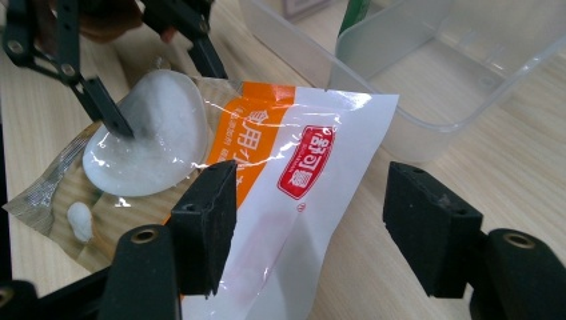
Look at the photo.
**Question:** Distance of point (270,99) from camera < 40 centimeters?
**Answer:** Yes.

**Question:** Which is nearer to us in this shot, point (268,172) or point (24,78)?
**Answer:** Point (268,172).

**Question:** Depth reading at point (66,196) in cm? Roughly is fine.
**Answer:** 18 centimeters.

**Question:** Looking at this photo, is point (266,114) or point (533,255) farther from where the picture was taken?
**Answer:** Point (266,114).

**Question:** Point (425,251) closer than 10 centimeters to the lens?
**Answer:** Yes.

